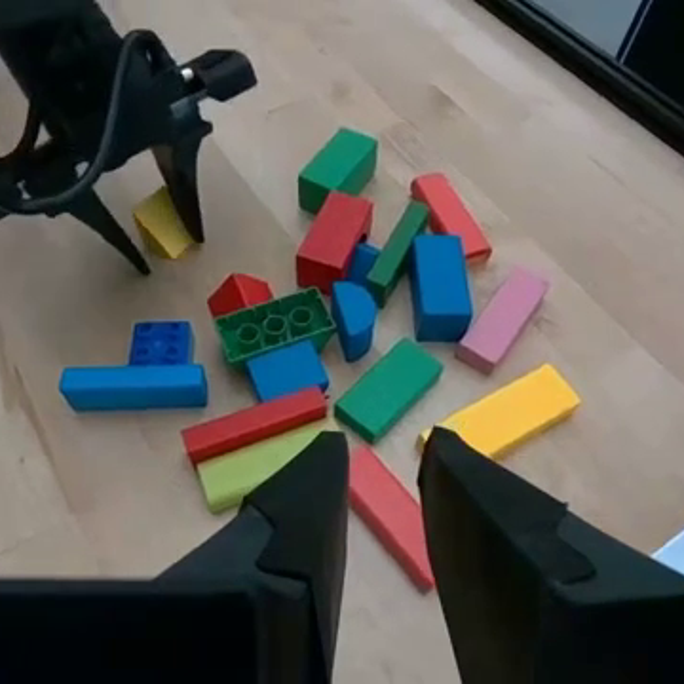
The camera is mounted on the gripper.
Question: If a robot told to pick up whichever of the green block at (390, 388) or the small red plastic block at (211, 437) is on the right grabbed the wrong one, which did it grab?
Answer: the small red plastic block

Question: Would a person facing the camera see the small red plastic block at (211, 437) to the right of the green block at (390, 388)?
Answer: yes

